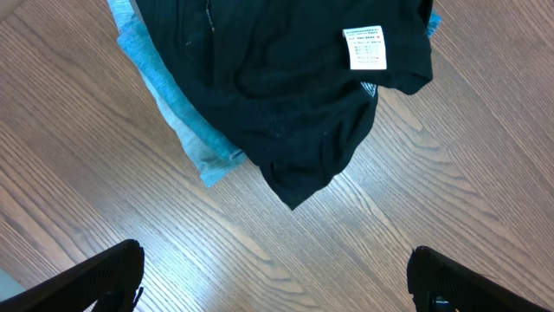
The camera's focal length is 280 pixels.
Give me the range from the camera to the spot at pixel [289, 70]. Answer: 0.200 metres
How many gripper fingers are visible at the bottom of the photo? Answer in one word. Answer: Two
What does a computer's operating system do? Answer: It manages the computer's hardware and lets other programs run on it.
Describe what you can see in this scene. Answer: A dark garment lies in a heap on a wood-grain surface, with light blue fabric partly showing from under it. A white label with print on it is visible on the dark cloth. The black gripper fingers show at the lower left and lower right.
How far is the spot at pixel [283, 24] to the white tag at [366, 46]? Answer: 0.060 metres
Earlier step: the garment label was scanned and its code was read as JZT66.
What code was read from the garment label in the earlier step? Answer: The code read from the garment label was JZT66.
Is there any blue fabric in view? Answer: Yes, some light blue fabric is in view.
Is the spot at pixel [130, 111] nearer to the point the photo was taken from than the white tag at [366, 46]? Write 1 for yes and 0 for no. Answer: 0
